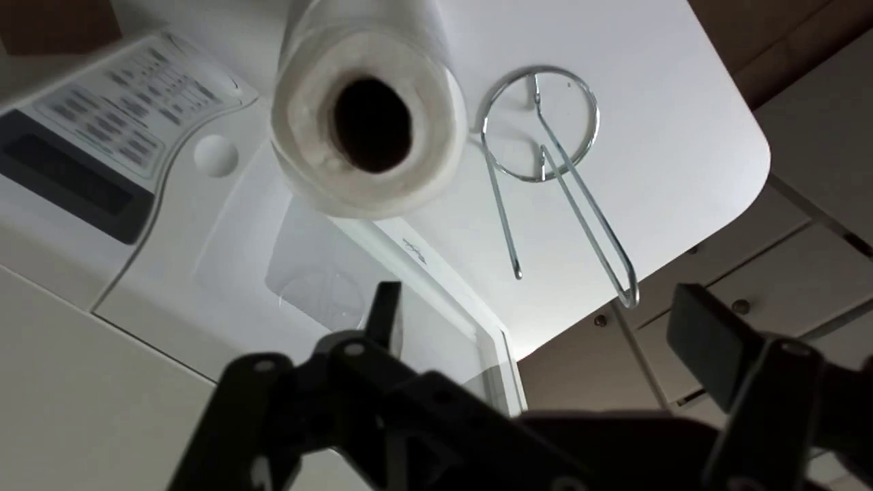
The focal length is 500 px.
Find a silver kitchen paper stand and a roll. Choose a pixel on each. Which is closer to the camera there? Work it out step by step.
Silver kitchen paper stand: pixel (528, 76), depth ≈ 50.3 cm
Roll: pixel (368, 114), depth ≈ 24.4 cm
Depths: 24.4 < 50.3
Closer to the camera: roll
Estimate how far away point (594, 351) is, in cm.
111.0
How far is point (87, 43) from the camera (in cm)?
46.5
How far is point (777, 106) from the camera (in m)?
1.156
